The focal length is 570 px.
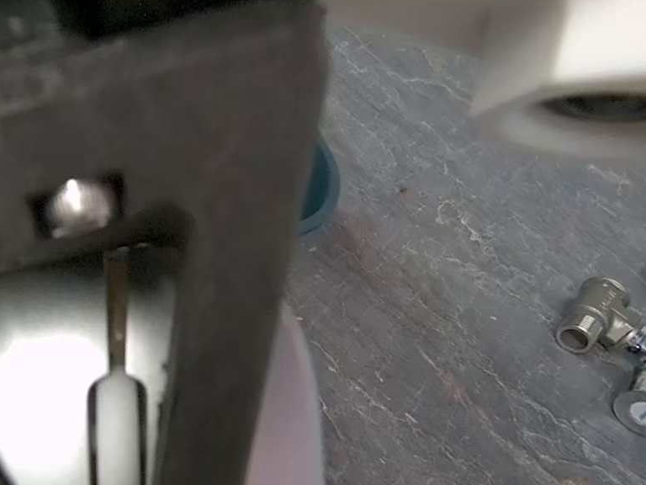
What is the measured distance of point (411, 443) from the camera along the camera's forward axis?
337 mm

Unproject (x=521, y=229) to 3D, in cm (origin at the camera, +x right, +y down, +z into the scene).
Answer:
(13.5, -0.6, 49.9)

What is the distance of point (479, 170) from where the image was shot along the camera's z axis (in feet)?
1.73

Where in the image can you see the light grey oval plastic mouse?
(40, 421)

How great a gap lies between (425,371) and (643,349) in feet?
0.49

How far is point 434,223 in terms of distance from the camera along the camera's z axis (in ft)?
1.52

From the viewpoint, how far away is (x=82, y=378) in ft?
0.20

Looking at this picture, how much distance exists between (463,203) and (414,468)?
221mm

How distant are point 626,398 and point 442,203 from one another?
0.16m

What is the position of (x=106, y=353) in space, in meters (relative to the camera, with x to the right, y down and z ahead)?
(-0.025, 0.012, 0.064)

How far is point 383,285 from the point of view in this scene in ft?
1.32

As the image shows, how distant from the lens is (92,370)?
0.06m

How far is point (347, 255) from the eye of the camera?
0.41 m

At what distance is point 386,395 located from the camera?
349 mm

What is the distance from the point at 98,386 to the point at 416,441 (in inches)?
11.73
